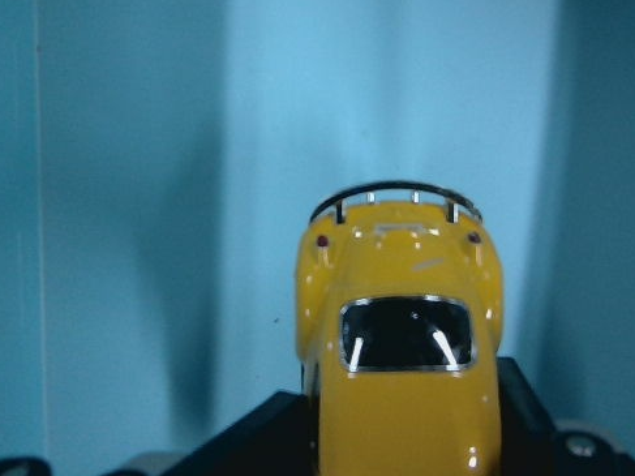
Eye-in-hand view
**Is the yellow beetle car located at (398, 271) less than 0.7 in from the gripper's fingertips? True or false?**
False.

